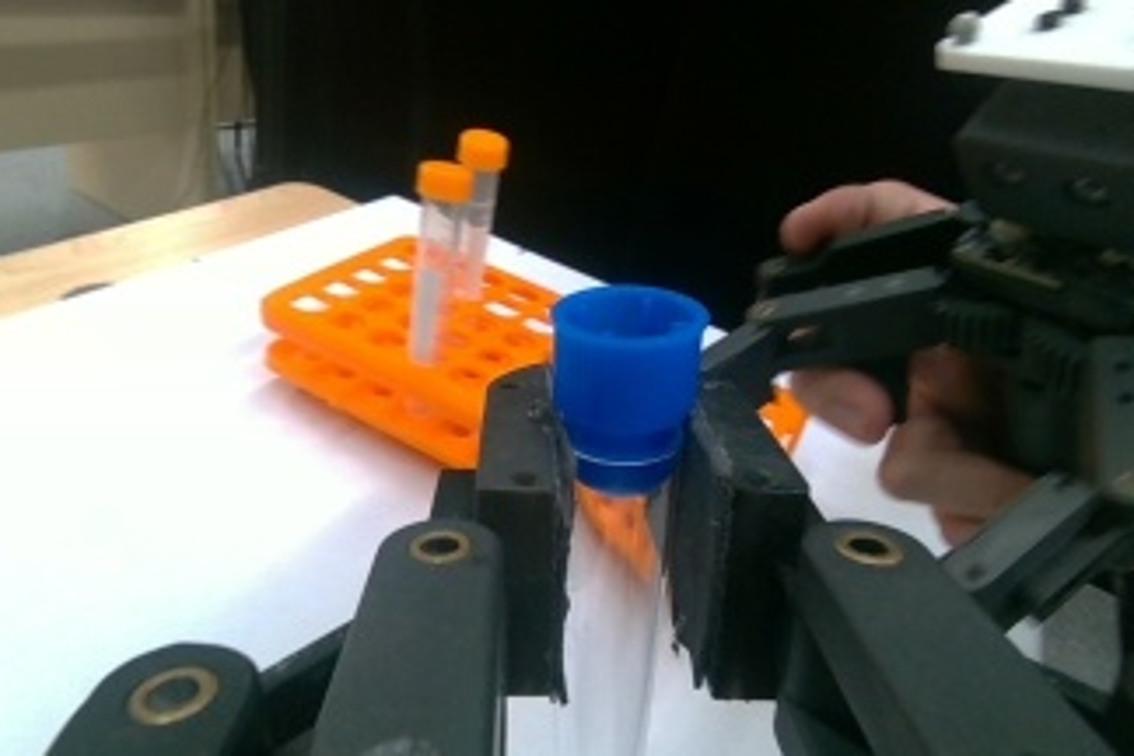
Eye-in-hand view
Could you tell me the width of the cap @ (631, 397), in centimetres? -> 1.9 centimetres
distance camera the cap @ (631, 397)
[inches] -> 3.7 inches
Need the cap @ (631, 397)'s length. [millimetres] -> 29 millimetres
